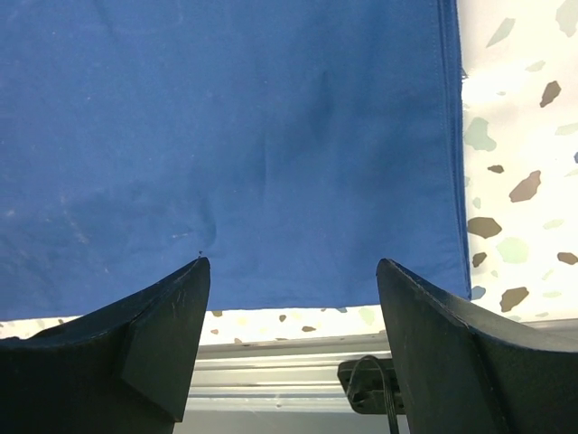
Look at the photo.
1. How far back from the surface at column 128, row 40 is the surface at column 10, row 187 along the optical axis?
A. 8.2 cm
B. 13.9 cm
A
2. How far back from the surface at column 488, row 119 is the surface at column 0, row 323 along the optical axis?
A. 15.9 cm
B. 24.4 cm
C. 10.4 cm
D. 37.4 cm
B
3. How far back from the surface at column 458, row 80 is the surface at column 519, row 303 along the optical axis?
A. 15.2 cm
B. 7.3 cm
B
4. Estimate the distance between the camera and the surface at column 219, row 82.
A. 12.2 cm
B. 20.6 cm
B
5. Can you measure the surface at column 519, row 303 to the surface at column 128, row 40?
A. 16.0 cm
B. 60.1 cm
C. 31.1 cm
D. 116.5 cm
C
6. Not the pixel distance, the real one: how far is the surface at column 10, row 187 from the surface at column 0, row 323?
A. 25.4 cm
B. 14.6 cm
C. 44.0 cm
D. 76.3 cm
A
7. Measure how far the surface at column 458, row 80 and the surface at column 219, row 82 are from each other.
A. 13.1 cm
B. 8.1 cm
A
